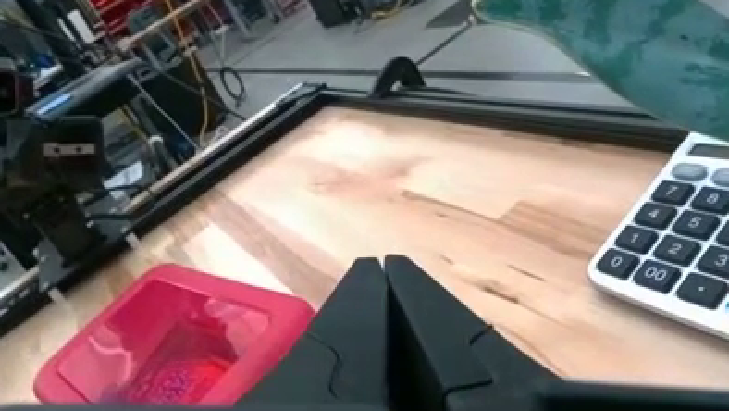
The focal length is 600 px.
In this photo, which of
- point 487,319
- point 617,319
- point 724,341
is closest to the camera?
point 724,341

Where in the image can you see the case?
(178,341)

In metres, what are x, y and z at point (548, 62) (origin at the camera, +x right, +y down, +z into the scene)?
(0.881, -0.697, 2.930)

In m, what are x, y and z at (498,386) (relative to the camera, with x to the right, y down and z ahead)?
(0.013, 0.018, 0.063)

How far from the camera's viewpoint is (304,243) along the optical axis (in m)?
0.524

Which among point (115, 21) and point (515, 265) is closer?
point (515, 265)

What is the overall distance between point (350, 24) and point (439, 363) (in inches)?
203.87

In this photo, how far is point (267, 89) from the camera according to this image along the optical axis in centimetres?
433.4

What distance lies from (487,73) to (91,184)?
110.38 inches

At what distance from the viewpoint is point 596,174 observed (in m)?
0.418

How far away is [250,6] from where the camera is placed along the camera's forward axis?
497.1 centimetres

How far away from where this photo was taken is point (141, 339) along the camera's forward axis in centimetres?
43.6

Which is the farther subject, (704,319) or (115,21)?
(115,21)

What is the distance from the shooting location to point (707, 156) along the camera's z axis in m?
0.343

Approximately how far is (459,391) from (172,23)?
5.016 metres

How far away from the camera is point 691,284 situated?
0.292m

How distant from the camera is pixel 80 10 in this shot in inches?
168.08

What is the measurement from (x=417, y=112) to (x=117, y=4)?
4.477 metres
